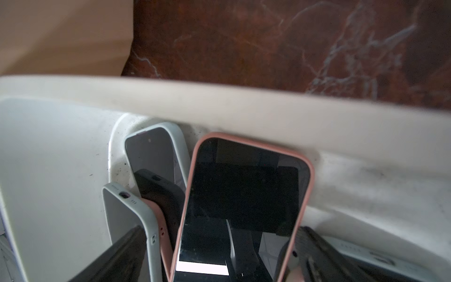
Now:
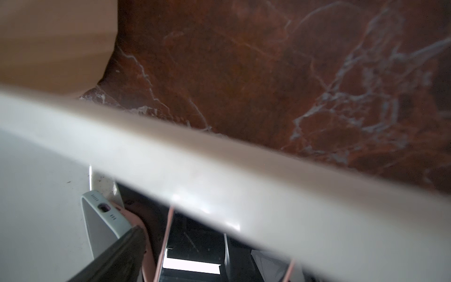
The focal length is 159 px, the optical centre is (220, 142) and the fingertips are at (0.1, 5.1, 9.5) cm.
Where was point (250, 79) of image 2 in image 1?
[251, 71]
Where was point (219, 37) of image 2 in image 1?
[223, 37]
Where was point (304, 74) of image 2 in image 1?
[297, 63]
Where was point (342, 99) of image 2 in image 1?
[330, 83]
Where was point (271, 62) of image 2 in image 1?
[268, 55]
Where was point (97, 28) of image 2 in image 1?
[118, 36]
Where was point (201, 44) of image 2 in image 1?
[207, 44]
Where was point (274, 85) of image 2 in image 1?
[272, 75]
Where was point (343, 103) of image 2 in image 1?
[331, 85]
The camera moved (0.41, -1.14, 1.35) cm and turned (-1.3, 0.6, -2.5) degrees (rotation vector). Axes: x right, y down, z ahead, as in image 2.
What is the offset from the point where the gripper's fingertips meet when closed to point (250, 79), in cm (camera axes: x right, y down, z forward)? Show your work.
Match in image 1: (251, 71)
Lens distortion: small, but non-square pixels can throw off triangulation
Depth ≈ 8.9 cm
Right of the camera ≈ 1.7 cm
Down from the camera ≈ -3.3 cm
Offset = (right, down, depth) − fingertips = (1.7, -3.3, 8.9) − (0.1, 5.1, 9.5) = (1.6, -8.4, -0.6) cm
If I closed now, would that point be between the fingertips? no
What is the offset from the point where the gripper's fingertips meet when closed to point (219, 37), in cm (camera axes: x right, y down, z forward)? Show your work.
Match in image 1: (223, 37)
Lens distortion: small
Without the rotation = (223, 37) rotated by (1.3, -0.6, 2.5) degrees = (226, 32)
Disparity in x = 226 − 219 = 7 px, too small to triangulate
Depth ≈ 9.0 cm
Right of the camera ≈ 0.0 cm
Down from the camera ≈ -5.5 cm
Offset = (right, down, depth) − fingertips = (0.0, -5.5, 9.0) − (0.1, 5.1, 9.5) = (-0.1, -10.6, -0.5) cm
If I closed now, would that point be between the fingertips? no
